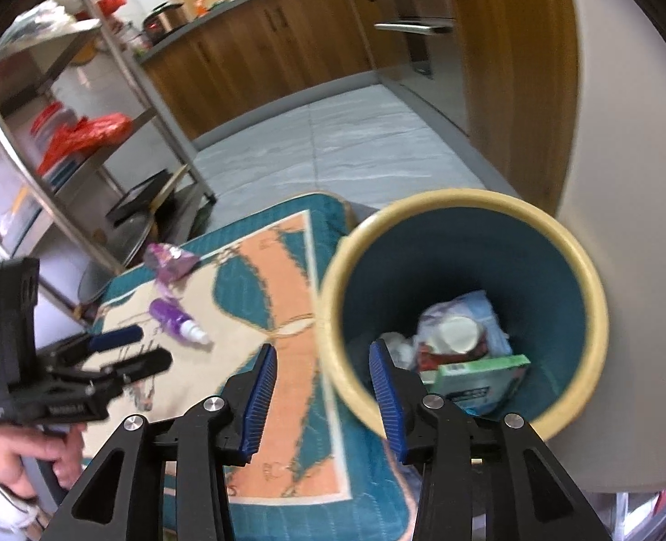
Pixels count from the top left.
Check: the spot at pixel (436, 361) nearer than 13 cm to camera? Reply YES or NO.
NO
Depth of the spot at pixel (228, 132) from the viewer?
roughly 150.1 cm
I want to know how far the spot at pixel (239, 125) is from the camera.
roughly 147.4 cm
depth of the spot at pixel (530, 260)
roughly 25.1 cm
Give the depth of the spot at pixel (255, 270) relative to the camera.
roughly 33.8 cm
